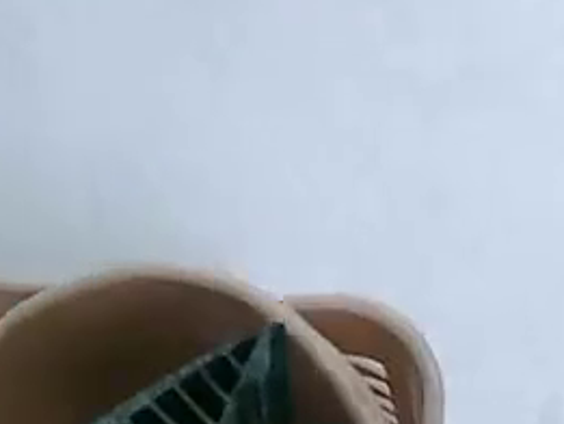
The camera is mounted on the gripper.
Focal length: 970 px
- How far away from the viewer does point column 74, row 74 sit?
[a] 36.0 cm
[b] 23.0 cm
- [a]
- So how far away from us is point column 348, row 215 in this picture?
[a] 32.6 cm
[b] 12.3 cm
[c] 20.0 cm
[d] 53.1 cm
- [a]
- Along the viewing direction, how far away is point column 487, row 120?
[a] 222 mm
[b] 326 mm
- [b]
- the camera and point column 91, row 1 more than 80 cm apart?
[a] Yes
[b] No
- [b]
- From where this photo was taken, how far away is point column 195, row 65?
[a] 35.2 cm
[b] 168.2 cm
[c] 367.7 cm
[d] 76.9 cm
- [a]
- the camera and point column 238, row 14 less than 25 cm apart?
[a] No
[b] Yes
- [a]
